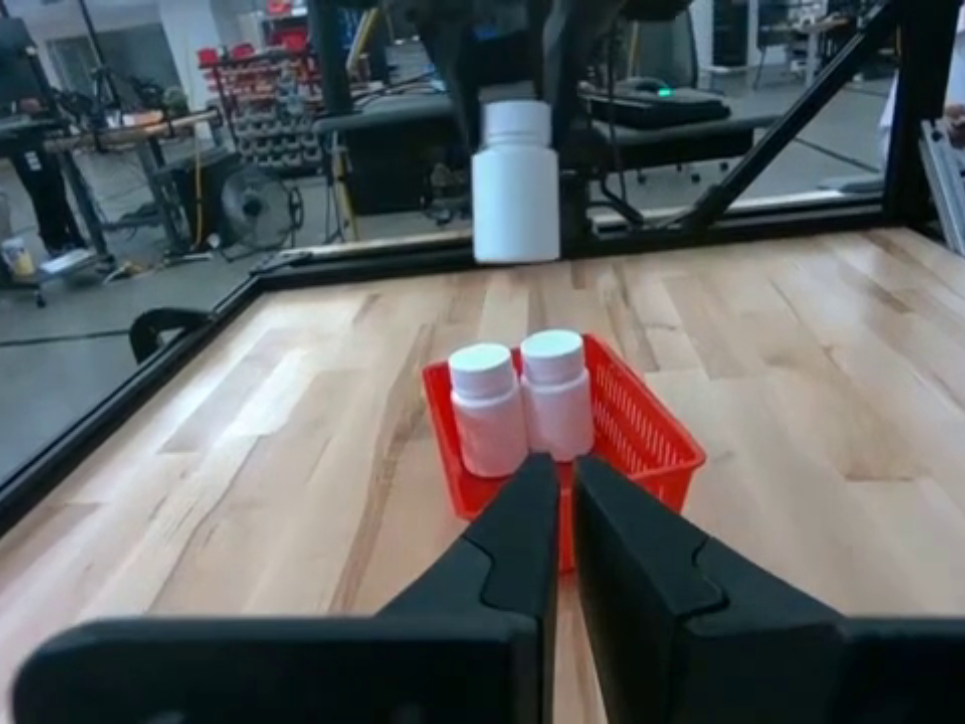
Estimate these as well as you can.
need width of the bottle seen at column 553, row 373 -> Around 38 mm
What is the true 3D distance from the bottle seen at column 553, row 373 to the red basket seen at column 648, row 445? -> Around 68 mm
Quick one: depth of the red basket seen at column 648, row 445? -> Around 342 mm
how long the bottle seen at column 553, row 373 is? -> Around 79 mm
If I'm looking through this camera, how far away is the bottle seen at column 553, row 373? -> Around 374 mm
